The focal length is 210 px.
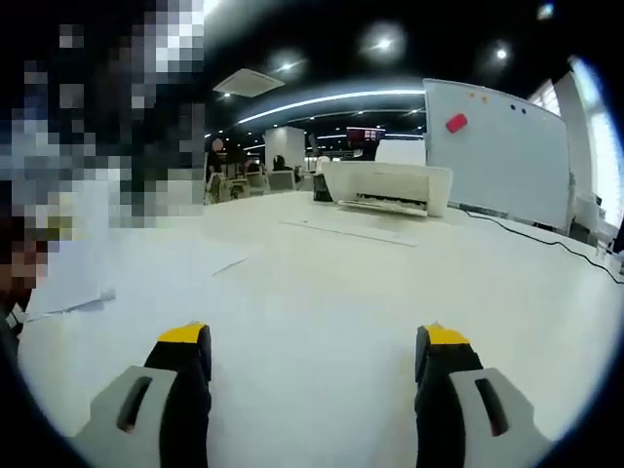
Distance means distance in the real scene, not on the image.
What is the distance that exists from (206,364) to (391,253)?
0.263 metres

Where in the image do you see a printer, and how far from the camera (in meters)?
[388, 185], 0.599 meters

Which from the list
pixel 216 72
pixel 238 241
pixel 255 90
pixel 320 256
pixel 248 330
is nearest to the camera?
pixel 248 330

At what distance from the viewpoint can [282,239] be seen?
34.3cm

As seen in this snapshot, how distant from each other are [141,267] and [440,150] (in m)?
1.040

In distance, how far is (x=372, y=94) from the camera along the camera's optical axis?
10.540 feet

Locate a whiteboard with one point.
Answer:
(497,146)

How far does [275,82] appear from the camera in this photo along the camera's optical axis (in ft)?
8.611

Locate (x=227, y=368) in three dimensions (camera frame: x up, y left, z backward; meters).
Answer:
(-0.082, 0.053, -0.101)

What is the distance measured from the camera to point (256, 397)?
0.083 meters

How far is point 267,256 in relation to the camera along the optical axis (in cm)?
27.4

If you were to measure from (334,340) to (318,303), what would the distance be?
47mm

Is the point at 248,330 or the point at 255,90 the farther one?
the point at 255,90

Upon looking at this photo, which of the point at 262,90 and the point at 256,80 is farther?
the point at 262,90

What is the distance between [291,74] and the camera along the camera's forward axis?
2612 mm

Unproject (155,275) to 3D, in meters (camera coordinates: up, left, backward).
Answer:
(-0.050, 0.203, -0.204)

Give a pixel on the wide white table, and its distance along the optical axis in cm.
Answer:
[391,293], 18.4 cm

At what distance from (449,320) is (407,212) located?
0.405 metres

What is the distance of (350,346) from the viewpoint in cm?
12.4

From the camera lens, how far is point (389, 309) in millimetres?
161
